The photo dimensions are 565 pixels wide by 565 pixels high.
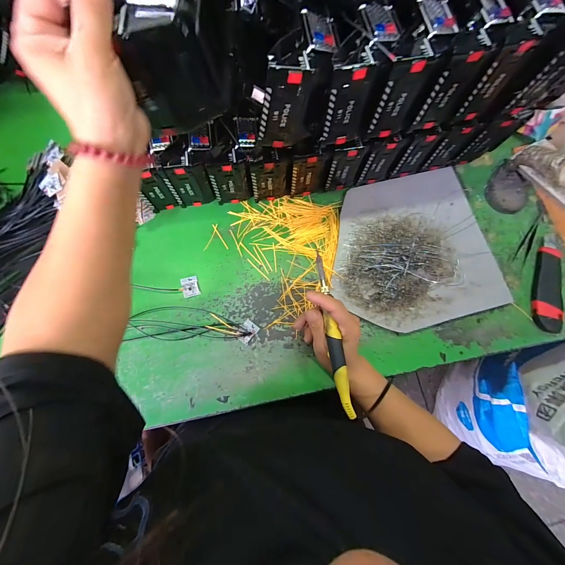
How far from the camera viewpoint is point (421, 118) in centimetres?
33.9

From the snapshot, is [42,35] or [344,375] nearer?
[42,35]

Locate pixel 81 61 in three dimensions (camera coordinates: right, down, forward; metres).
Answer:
(-0.136, -0.150, 0.185)

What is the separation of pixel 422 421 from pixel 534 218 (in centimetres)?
41.2

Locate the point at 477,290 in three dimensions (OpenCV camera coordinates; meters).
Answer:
(0.313, 0.012, 0.437)

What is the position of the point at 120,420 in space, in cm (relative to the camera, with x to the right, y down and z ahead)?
(-15.7, 13.4, 26.5)

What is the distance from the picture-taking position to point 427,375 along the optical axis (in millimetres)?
1123

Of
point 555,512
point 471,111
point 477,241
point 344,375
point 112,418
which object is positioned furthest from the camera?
point 555,512

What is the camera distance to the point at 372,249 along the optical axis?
1.482 ft

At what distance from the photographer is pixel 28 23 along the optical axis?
0.594 ft

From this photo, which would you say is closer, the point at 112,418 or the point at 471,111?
the point at 112,418

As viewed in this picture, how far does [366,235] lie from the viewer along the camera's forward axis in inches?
18.08

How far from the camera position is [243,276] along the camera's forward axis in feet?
1.471

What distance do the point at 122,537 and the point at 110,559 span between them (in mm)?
20

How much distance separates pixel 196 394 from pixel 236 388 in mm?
60

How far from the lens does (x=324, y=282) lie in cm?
36.6

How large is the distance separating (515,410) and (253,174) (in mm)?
723

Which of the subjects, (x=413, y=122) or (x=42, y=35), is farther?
(x=413, y=122)

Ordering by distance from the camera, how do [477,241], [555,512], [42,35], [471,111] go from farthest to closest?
[555,512], [477,241], [471,111], [42,35]

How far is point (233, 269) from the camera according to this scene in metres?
0.452

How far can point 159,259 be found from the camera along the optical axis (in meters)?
0.449

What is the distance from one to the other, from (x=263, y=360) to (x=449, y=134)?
0.435 metres

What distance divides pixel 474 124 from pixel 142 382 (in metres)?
0.614
